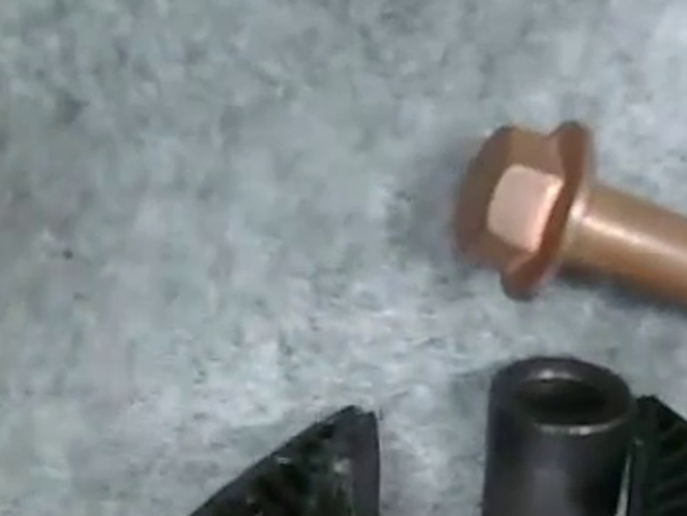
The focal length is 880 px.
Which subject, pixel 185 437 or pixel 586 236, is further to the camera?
pixel 185 437

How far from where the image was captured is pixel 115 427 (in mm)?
125

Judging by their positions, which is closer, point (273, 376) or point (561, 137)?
point (561, 137)

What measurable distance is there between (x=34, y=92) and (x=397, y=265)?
0.155 ft

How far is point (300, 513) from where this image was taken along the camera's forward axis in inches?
4.15

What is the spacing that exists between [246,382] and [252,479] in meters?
0.02

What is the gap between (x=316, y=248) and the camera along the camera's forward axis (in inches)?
4.47

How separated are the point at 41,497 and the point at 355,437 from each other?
0.159ft

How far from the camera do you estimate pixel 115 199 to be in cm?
11.3

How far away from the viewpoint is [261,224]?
0.11 m

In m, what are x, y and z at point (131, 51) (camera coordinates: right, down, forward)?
(-0.024, -0.023, 0.106)

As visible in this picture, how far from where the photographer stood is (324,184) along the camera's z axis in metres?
0.11

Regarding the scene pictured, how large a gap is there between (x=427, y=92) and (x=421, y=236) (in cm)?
1.8

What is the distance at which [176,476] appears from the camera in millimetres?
127

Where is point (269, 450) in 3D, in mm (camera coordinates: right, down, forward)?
(-10, 27, 125)

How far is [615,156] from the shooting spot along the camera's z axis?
0.11 meters

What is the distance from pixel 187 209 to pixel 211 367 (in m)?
0.02

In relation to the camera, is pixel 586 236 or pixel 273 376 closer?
pixel 586 236

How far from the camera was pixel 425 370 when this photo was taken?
0.12 m

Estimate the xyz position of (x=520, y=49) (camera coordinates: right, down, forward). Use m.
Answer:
(0.020, -0.024, 0.103)
